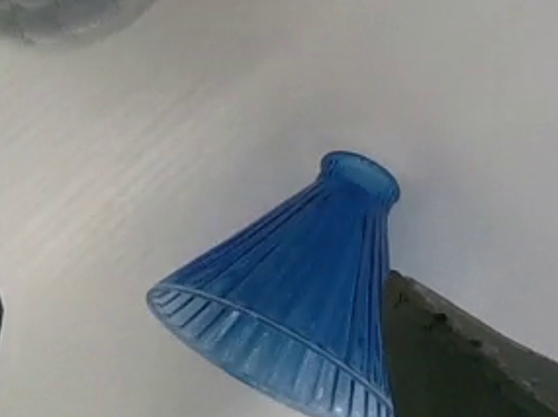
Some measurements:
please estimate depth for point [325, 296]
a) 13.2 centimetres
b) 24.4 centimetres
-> b
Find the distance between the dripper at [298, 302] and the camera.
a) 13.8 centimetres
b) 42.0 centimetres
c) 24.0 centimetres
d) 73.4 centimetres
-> c
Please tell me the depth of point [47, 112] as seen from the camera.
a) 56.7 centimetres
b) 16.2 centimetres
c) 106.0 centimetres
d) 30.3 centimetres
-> d
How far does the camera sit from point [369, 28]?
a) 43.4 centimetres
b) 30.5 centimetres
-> b
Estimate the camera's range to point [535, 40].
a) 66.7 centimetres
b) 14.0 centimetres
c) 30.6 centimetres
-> c
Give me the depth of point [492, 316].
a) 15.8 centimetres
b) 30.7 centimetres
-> b
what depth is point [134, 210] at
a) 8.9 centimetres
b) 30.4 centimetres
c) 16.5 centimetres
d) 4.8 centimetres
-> b
